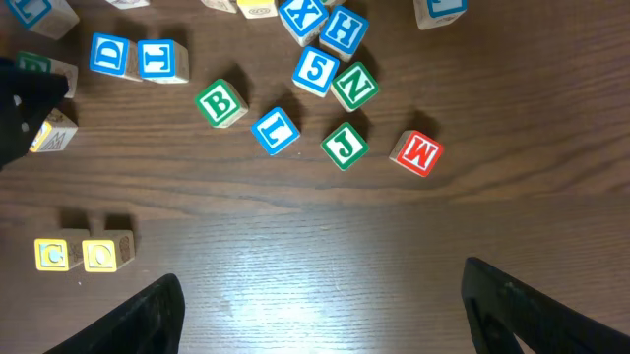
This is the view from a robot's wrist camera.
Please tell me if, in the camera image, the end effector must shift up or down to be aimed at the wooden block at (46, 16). up
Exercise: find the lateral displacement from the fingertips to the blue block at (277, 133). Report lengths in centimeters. left 3.0 cm
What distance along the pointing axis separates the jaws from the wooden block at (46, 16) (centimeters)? 22.0 cm
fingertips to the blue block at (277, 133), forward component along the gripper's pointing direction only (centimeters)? 18.5 cm
